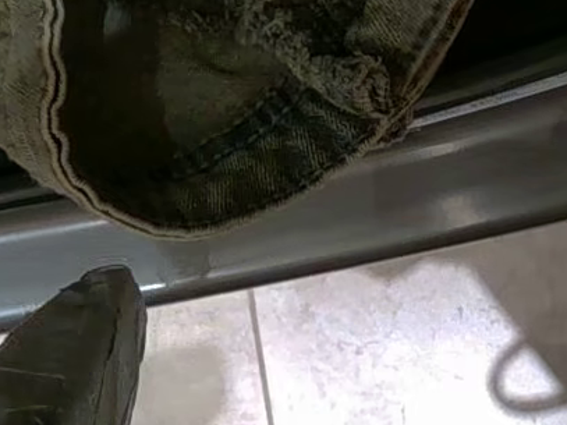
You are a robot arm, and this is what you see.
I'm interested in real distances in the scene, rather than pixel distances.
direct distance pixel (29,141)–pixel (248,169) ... 41 mm
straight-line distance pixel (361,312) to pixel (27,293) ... 320 mm
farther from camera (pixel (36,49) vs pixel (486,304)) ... pixel (486,304)
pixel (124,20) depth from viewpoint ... 194 mm
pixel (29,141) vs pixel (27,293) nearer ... pixel (29,141)
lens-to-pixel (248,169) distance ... 186 mm
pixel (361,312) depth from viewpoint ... 594 mm
